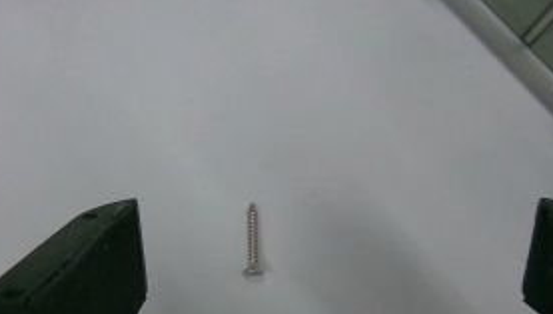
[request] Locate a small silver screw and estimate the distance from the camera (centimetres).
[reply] 250,241, 15 centimetres
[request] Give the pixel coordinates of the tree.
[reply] I can't answer that: there isn't a tree in the photo.
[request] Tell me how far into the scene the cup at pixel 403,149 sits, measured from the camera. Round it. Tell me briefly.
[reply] I don't see any cup in this image.
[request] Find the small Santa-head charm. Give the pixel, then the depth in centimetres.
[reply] I don't see the small Santa-head charm anywhere in the frame.
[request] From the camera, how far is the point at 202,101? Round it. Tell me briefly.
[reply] The camera depth at the point at 202,101 is 16 centimetres.
